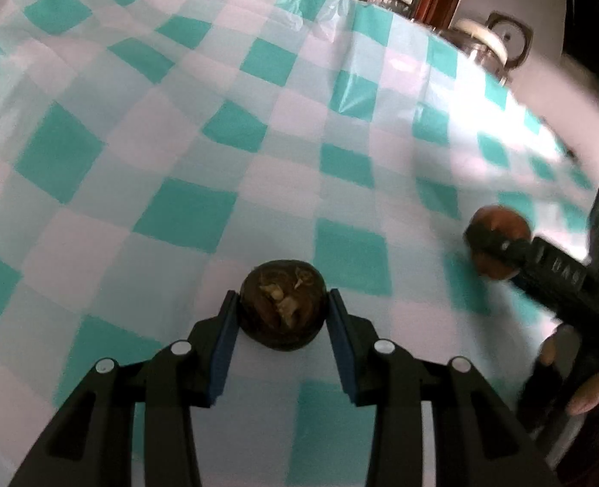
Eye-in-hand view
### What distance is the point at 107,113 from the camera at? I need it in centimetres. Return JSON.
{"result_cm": 13.2}

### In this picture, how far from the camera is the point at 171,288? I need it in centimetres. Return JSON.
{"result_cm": 12.2}

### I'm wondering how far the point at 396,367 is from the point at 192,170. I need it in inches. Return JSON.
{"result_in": 7.1}

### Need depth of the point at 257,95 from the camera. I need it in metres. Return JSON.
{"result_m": 0.247}

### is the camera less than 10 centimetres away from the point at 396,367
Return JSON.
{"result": true}

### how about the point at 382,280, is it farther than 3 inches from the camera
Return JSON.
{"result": true}

